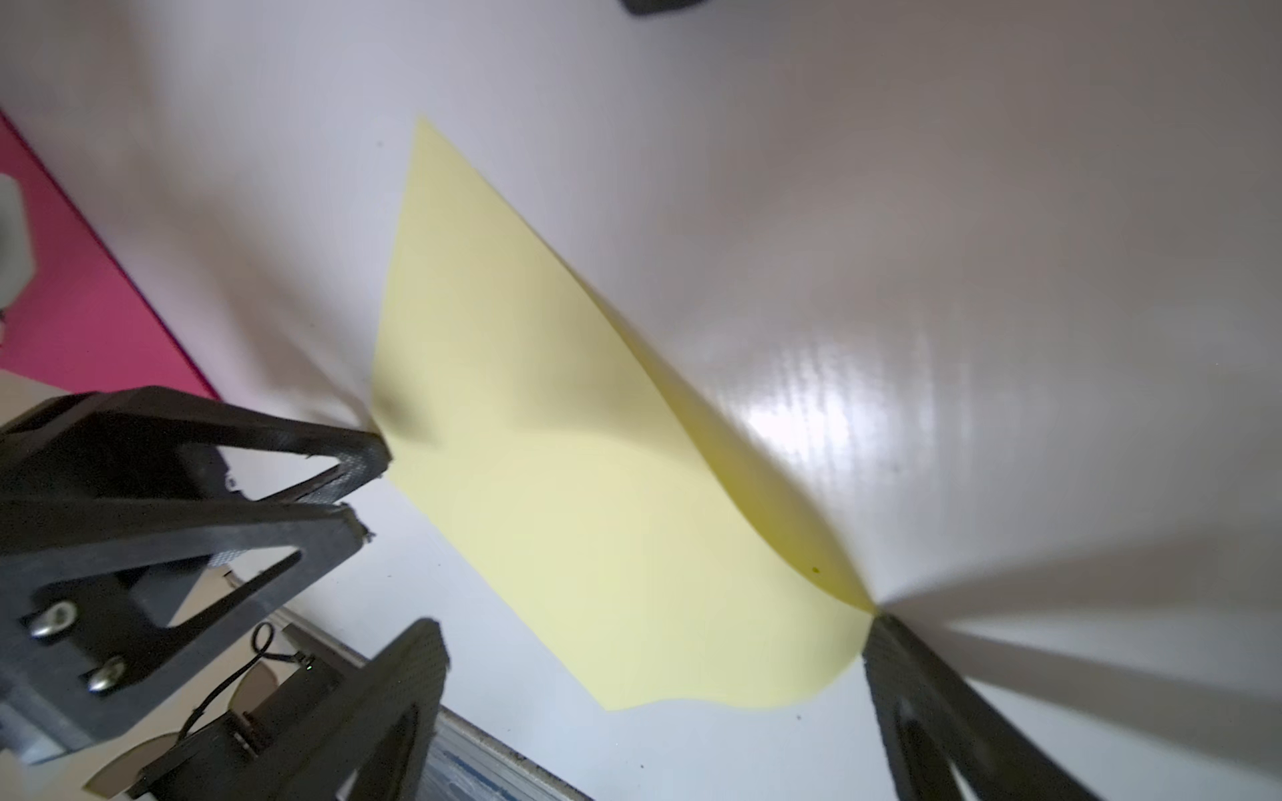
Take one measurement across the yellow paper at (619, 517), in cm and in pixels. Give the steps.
Real span ≈ 14.7 cm
Edges: (387, 281), (798, 699)
Apparent span = √((798 - 387)² + (699 - 281)²) = 586 px
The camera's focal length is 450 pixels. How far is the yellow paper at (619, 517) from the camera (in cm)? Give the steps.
Distance from the camera = focal length × real span / apparent span = 450 × 14.7 / 586 = 11.3 cm
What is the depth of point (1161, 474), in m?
0.06
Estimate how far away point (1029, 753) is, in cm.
6.3
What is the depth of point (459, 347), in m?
0.12
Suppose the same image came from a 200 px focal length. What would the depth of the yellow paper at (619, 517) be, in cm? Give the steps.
Distance from the camera = focal length × real span / apparent span = 200 × 14.7 / 586 = 5.0 cm
